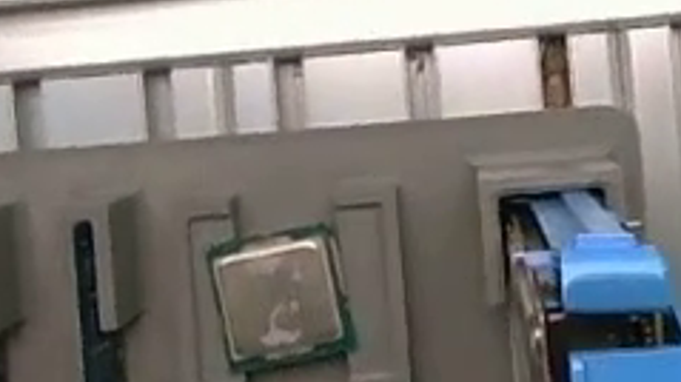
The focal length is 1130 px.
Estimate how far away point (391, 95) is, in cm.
33.8
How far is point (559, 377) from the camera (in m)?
0.182
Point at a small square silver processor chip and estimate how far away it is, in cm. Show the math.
Pixel: (280, 300)
Edges: (268, 234), (293, 363)
Apparent span = √((293 - 268)² + (363 - 234)²) = 131 px
Physical span ≈ 3.7 cm
Depth = focal length × physical span / apparent span = 1130 × 3.7 / 131 = 31.9 cm
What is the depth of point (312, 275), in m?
0.318
